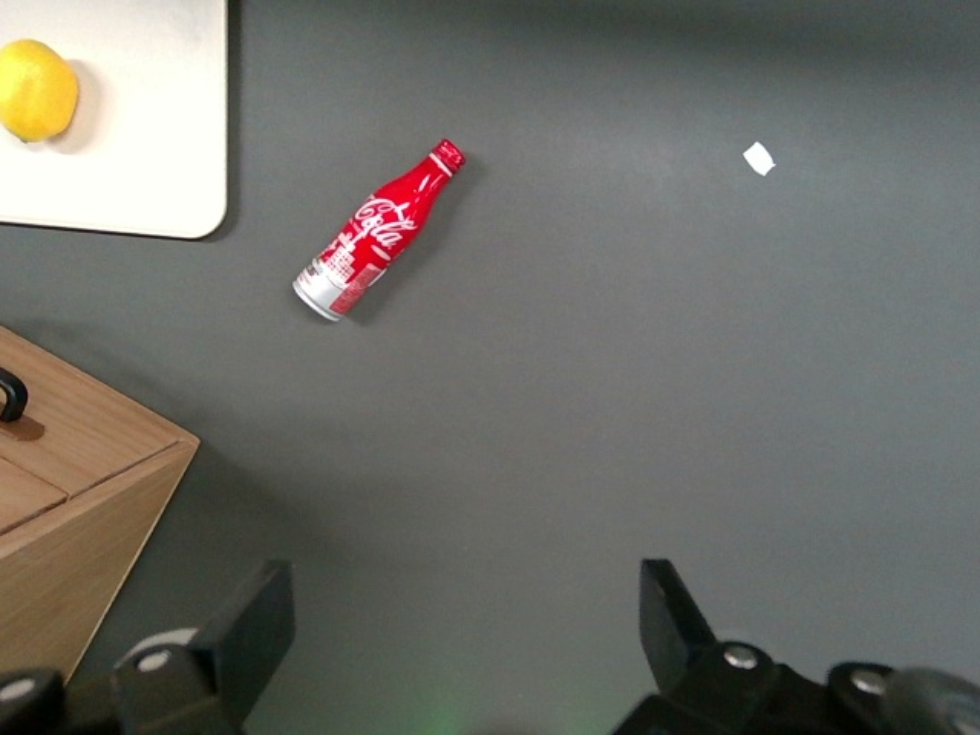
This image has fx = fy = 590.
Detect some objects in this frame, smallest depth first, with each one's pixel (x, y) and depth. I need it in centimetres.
wooden cabinet: [88, 472]; 44.7 cm
yellow lemon: [39, 89]; 49.0 cm
red coca-cola bottle: [391, 218]; 49.8 cm
white tray: [143, 150]; 53.6 cm
white paper piece: [758, 156]; 53.8 cm

